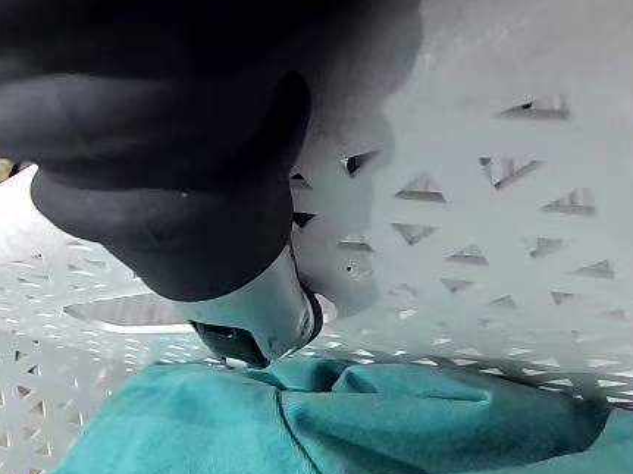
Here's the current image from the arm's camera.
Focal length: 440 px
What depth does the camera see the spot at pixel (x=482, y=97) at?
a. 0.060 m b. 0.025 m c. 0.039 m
a.
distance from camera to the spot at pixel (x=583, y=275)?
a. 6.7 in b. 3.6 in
b.
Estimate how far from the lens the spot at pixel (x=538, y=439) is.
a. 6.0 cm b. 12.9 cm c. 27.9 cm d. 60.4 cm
b.
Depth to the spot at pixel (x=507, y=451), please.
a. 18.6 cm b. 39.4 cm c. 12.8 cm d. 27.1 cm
c.
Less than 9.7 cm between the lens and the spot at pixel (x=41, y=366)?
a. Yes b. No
b.
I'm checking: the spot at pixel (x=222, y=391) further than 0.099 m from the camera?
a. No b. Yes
b.
